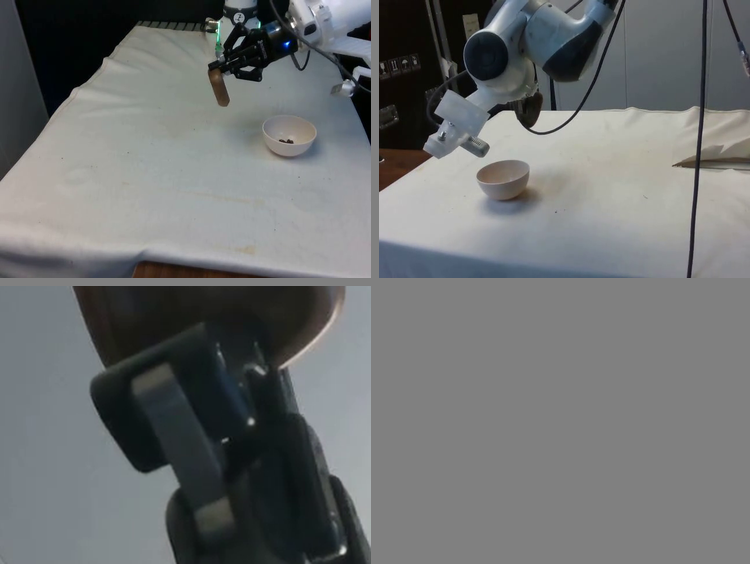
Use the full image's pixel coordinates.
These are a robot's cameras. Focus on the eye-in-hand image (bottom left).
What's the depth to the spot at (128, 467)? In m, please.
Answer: About 1.305 m from the camera.
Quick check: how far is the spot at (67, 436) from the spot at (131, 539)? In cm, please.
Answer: That's roughly 21.1 cm.
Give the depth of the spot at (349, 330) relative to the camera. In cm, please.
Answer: About 126.9 cm.
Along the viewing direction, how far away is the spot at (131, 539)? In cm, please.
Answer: 133.7 cm or so.
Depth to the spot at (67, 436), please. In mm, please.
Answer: About 1289 mm.
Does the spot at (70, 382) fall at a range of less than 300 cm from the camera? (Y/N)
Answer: Y.
